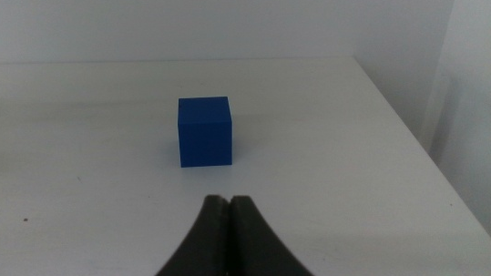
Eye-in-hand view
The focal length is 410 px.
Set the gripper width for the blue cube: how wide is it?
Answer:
4.9 cm
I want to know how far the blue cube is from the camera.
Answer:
38.5 cm
